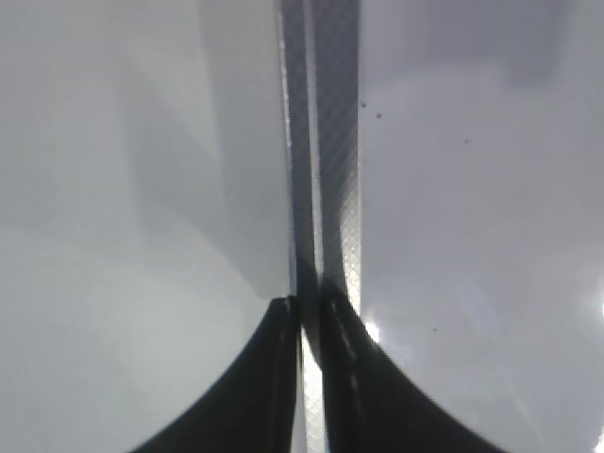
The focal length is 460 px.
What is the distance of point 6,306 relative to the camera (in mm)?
138

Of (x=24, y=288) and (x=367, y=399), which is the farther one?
(x=24, y=288)

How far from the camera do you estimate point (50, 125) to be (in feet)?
0.377

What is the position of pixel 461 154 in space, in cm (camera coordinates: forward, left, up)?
(11.3, -3.8, 1.4)

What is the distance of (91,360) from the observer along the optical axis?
145 millimetres

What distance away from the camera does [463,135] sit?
0.111 meters

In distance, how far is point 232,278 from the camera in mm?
132

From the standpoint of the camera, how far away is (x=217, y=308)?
0.447ft

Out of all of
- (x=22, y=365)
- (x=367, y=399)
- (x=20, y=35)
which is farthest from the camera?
(x=22, y=365)

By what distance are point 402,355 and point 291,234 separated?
51 mm

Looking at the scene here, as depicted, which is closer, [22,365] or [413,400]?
[413,400]

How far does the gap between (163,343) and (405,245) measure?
0.078 metres

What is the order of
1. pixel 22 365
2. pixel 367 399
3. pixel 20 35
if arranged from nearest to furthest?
1. pixel 367 399
2. pixel 20 35
3. pixel 22 365

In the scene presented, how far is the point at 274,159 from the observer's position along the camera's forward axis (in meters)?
0.116

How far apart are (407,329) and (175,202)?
0.074 metres

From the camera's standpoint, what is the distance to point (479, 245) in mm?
123

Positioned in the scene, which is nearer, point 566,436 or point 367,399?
point 367,399

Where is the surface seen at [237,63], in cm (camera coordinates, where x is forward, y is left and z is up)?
(10.6, 1.5, 3.4)

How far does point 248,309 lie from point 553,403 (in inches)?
3.86

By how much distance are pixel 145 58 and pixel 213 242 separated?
0.049m

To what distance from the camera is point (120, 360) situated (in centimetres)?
14.5

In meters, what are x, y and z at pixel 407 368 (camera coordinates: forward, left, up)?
(0.140, -0.031, -0.047)
